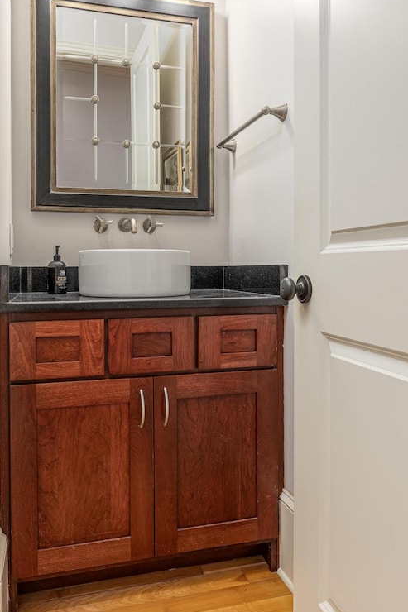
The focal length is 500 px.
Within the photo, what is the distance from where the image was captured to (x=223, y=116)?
2.08 m

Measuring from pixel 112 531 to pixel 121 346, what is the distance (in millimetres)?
525

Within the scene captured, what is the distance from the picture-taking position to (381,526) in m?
0.85

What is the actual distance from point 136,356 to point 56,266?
497 millimetres

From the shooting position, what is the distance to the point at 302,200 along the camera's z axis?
108 centimetres

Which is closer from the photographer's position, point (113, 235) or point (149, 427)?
point (149, 427)

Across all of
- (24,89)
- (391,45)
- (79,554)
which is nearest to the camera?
(391,45)

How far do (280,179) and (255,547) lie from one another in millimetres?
1209

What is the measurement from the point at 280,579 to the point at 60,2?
6.98ft

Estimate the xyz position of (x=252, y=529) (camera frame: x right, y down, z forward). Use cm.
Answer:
(15, 68, 157)

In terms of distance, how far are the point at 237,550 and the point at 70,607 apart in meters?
0.54

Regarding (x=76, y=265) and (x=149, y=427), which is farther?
(x=76, y=265)

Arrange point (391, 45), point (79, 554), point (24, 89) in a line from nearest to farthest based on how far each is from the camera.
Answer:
point (391, 45)
point (79, 554)
point (24, 89)

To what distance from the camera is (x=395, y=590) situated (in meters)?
0.82

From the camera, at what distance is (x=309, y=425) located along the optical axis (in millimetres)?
1081

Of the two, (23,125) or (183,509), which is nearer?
(183,509)

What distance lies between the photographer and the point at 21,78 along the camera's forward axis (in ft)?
5.90

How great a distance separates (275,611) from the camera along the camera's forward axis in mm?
1417

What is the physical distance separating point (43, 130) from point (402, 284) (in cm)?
153

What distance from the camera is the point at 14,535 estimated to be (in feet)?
4.44

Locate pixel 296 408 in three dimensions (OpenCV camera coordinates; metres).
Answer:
(0.21, 0.23, 1.14)

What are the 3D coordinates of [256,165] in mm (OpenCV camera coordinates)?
(190, -513, 1804)

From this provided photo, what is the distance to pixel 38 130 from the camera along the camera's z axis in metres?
1.82
